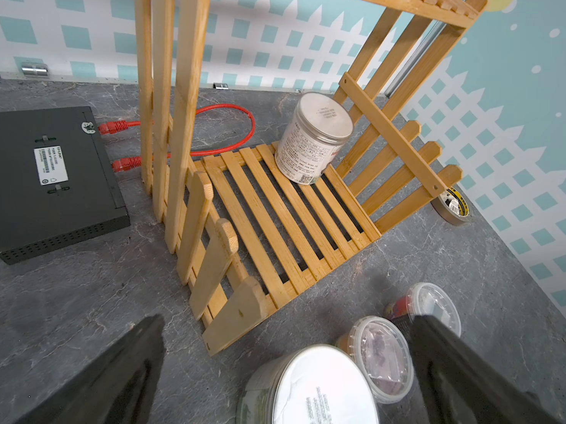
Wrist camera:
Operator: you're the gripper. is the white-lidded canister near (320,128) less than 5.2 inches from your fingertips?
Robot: nope
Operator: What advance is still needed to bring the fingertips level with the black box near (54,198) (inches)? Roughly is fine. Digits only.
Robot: 6
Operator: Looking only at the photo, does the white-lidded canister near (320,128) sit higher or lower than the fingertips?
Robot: higher
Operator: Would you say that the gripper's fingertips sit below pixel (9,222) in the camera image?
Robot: yep
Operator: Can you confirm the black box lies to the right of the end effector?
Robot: nope
